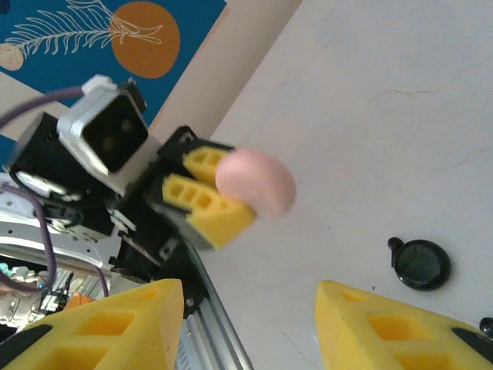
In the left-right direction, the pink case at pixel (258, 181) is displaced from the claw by 0.2 inches to the right.
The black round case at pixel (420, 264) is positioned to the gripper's right.
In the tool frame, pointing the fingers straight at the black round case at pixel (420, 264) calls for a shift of 6.5 inches to the right and 4.8 inches down.
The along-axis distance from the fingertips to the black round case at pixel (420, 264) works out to 6.1 inches.
